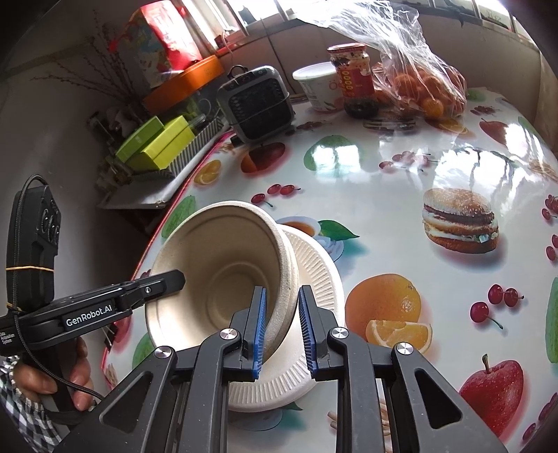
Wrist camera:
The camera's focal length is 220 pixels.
In camera coordinates, the point at 336,328 has a depth of 7.9 centimeters.
In camera coordinates, the point at 200,121 has a depth of 52.0 centimeters.
In camera coordinates, the point at 375,285 has a depth of 16.5 centimeters.
In camera coordinates, the point at 165,103 has a depth of 51.0 centimeters.
In camera coordinates, the point at 122,360 has a depth of 22.1 centimeters.
In camera coordinates, the point at 199,198 has a depth of 34.8 centimeters.
From the point at 278,58 to the point at 199,198 it is 51.0 centimeters.
The distance from the camera to the point at 278,58 comes out to 48.0 centimeters.
